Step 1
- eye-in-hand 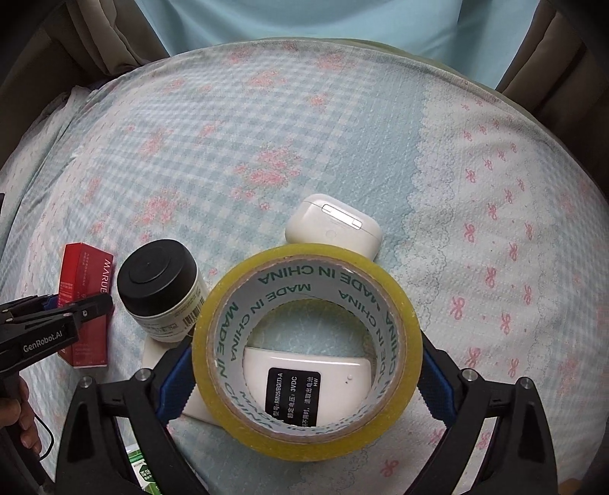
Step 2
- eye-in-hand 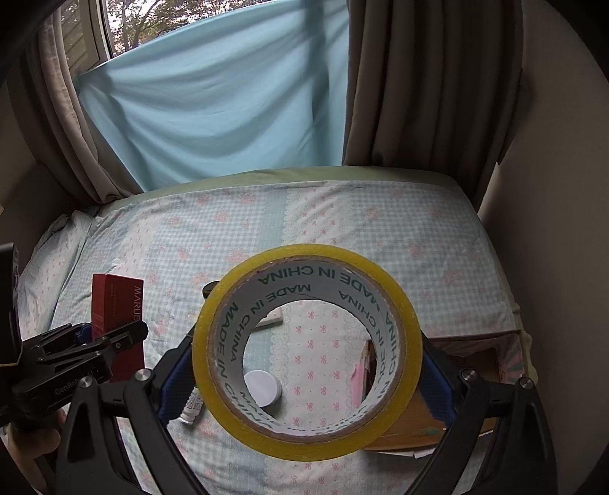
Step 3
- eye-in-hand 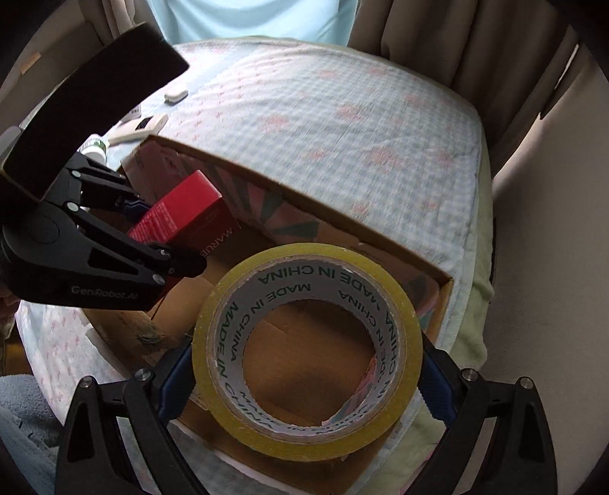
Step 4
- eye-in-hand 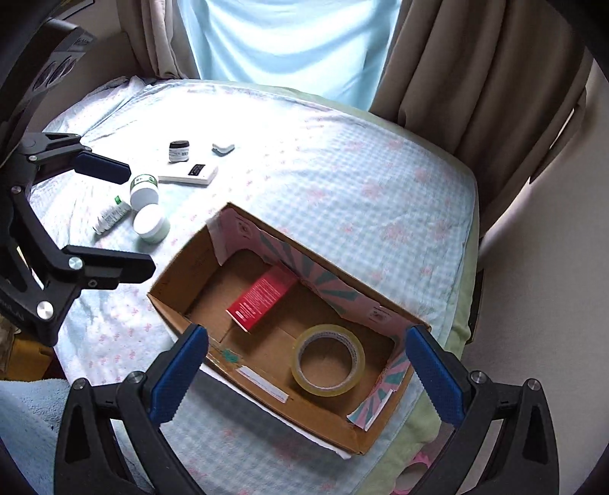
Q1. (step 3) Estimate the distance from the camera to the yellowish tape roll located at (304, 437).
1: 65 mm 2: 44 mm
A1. 1

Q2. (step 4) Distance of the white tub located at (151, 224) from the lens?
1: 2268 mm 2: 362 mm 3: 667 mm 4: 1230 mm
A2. 2

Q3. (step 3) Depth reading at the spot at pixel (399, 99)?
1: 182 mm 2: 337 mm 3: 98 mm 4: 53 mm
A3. 2

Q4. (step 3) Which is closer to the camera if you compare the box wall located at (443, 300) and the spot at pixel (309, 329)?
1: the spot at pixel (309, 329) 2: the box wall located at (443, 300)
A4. 2

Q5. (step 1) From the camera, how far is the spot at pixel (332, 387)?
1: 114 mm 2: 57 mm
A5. 1

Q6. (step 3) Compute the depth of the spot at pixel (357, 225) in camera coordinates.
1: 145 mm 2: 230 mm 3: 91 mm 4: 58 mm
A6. 1

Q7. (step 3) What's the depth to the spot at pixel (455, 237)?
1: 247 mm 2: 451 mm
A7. 1

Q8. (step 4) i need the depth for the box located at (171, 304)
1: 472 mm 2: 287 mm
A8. 2

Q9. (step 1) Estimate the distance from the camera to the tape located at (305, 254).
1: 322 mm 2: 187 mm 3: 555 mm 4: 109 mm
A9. 4

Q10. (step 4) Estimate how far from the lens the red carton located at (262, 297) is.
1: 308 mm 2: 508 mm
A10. 1

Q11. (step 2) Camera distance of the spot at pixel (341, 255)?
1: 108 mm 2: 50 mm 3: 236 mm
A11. 1

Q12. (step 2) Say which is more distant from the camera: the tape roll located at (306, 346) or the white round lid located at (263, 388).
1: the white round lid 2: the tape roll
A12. 2

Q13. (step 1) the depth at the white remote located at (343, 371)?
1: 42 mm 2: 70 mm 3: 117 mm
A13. 3

